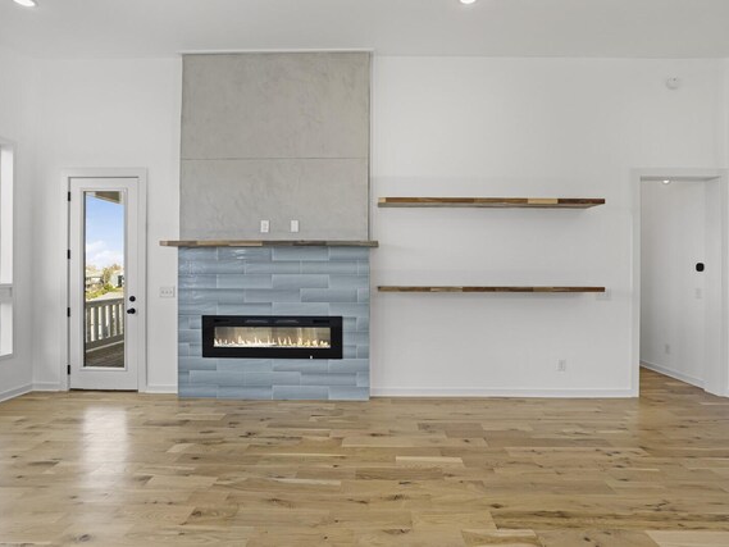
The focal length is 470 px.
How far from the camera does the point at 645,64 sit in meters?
4.62

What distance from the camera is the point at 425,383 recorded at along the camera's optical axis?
4.65m

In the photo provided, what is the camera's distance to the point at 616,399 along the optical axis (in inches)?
178

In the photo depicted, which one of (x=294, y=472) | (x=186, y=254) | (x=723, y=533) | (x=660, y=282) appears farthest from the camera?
(x=660, y=282)

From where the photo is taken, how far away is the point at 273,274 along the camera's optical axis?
15.0 ft

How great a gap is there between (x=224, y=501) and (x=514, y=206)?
3511mm

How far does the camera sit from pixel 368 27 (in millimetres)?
4150

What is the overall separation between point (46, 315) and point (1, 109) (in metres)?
2.05

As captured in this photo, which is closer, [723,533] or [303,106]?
[723,533]

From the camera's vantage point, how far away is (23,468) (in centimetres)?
302

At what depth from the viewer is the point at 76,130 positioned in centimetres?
492

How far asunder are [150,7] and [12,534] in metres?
3.79

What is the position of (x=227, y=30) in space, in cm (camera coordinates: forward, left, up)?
(426, 124, 220)

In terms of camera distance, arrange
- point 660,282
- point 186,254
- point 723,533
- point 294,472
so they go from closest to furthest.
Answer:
point 723,533 < point 294,472 < point 186,254 < point 660,282

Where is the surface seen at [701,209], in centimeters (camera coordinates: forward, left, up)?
(493, -365, 69)

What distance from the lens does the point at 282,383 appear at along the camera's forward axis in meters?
4.59

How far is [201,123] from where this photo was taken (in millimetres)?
4720

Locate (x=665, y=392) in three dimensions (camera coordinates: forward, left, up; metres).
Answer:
(4.77, -3.15, -1.25)

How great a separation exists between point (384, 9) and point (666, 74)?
9.83 ft

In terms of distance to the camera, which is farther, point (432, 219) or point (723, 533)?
point (432, 219)

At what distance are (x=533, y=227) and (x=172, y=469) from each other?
3.74 meters

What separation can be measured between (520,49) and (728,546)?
421cm

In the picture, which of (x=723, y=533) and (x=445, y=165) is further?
(x=445, y=165)
